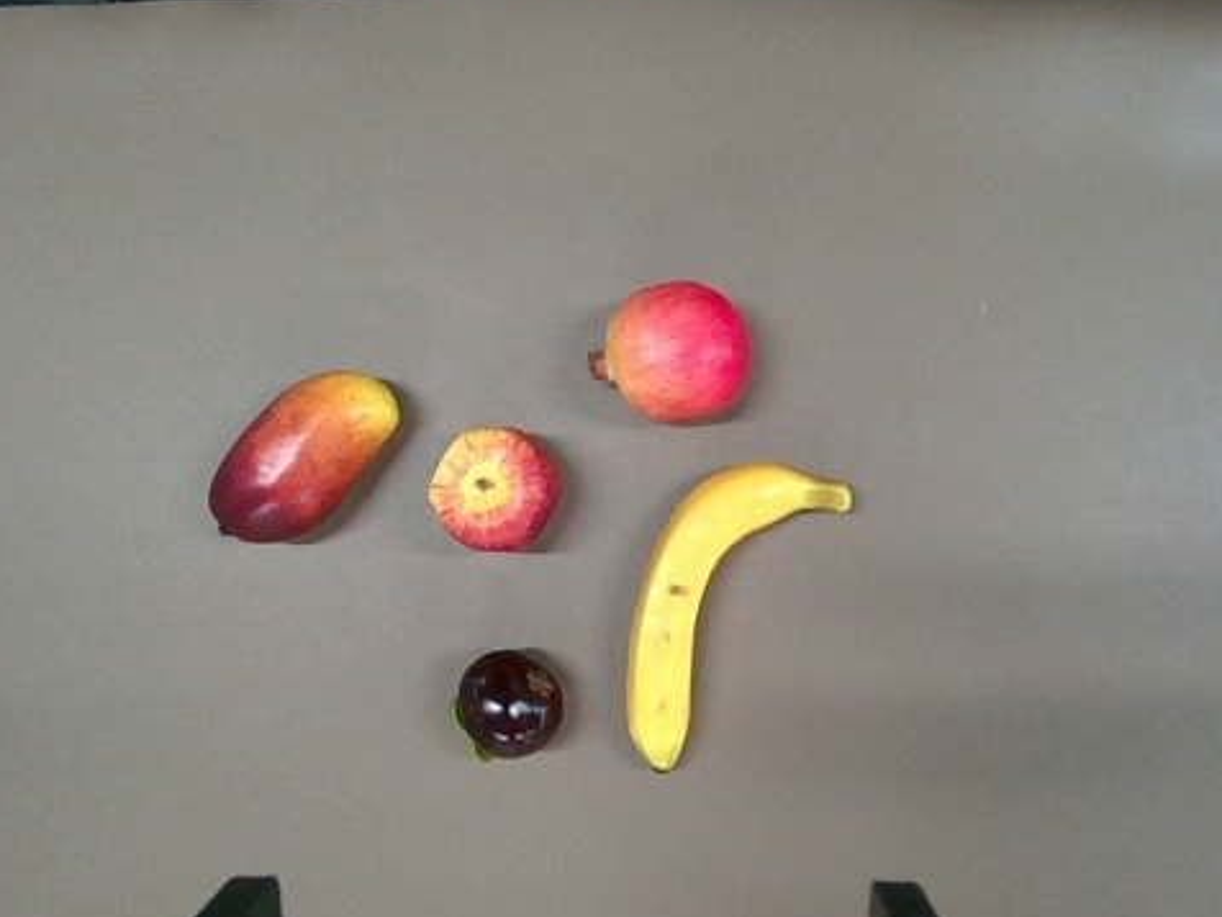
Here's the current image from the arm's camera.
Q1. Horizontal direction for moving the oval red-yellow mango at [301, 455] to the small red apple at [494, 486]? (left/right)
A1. Right.

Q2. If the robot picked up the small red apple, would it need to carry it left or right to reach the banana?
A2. Right.

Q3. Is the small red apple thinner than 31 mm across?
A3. No.

